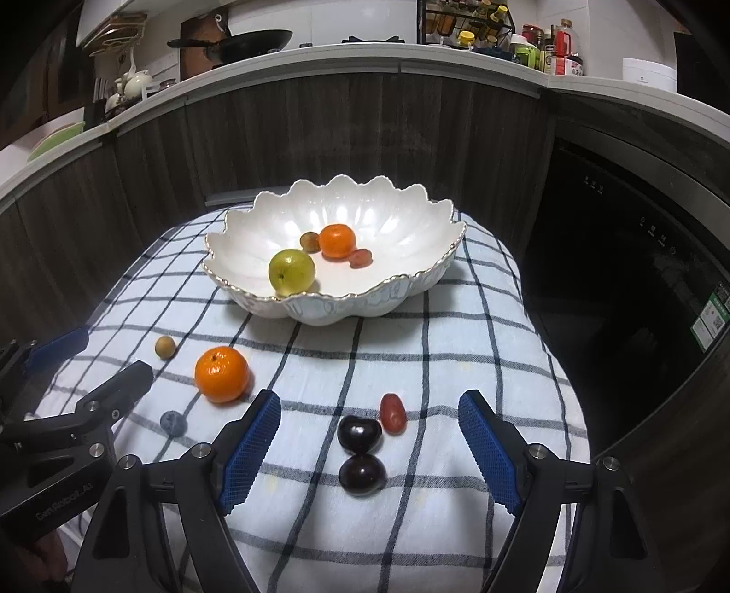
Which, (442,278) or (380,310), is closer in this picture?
(380,310)

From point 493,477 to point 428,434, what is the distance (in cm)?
10.8

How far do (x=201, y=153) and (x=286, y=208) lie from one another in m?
0.542

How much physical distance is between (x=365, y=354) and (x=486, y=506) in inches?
6.06

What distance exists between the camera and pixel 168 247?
0.399 meters

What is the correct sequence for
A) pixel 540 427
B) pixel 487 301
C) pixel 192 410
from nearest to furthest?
pixel 540 427
pixel 192 410
pixel 487 301

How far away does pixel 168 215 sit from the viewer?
31.32 inches

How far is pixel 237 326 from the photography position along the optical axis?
0.267m

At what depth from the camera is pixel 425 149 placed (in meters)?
0.640

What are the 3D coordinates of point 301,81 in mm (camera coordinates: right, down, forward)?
(-156, -531, 539)

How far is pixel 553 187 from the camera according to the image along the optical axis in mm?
562

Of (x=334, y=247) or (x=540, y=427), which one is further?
(x=334, y=247)

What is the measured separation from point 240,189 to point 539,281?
889 millimetres

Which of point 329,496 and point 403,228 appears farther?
point 403,228

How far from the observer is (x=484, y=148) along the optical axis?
61.2cm

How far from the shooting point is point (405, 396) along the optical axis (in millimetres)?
202

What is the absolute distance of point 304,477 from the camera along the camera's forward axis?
154mm

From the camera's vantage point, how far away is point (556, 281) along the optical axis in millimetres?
588

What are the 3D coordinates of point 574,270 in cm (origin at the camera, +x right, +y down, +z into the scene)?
(46.6, -6.7, 50.9)

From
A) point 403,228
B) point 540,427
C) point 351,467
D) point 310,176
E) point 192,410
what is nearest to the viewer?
point 351,467

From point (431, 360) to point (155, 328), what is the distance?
0.299 m

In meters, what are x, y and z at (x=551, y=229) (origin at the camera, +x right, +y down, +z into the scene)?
(0.474, -0.178, 0.599)

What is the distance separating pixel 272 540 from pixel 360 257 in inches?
11.11
